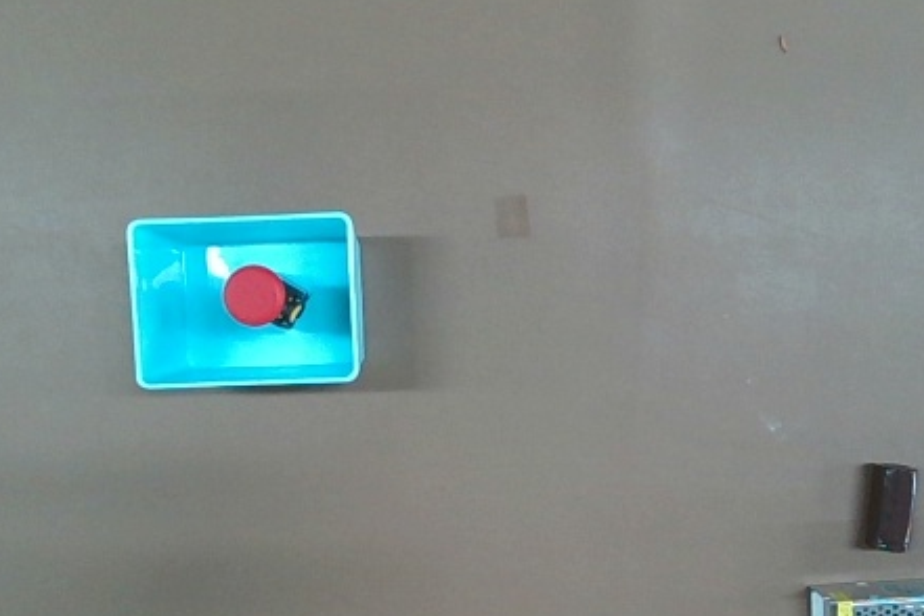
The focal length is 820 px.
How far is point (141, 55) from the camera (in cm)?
57.3
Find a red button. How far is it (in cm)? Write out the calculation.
Pixel: (252, 294)
Endpoints: (225, 295), (286, 295)
Span in the image = 286 - 225 = 61 px
Actual span ≈ 4.0 cm
Distance = focal length × actual span / span in the image = 820 × 4.0 / 61 = 53.8 cm
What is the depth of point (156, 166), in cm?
58.1
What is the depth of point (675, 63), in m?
0.577
